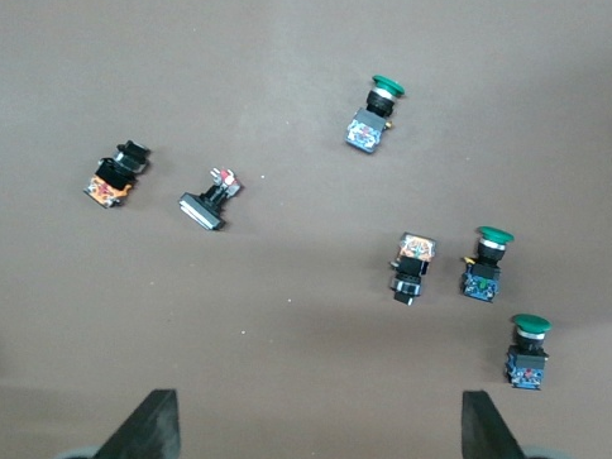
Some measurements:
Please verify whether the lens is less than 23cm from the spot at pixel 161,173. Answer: no
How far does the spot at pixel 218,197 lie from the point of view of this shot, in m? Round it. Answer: It's about 0.54m away.
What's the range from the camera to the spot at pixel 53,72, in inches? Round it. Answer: That's 22in.
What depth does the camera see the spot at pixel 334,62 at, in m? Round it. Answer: I'd estimate 0.53m.
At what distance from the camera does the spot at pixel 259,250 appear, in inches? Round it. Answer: Maybe 22in.
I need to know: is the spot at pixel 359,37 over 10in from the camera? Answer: yes
